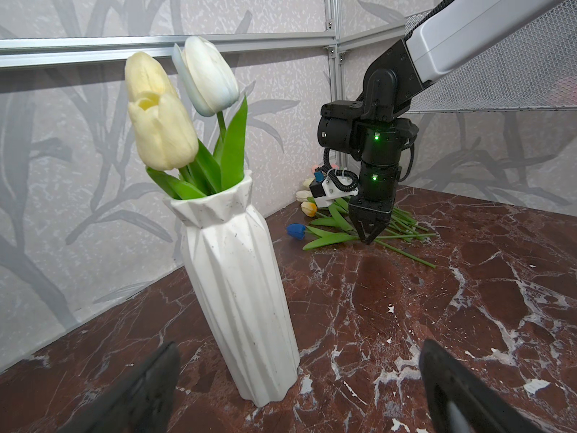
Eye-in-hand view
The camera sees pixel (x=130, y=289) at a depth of 0.524 metres.
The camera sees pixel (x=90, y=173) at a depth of 0.446 metres.
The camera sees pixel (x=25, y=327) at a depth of 0.434 metres.
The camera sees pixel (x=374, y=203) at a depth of 0.380 metres.
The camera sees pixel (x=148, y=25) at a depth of 0.451 metres.
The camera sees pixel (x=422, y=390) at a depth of 0.260 metres.
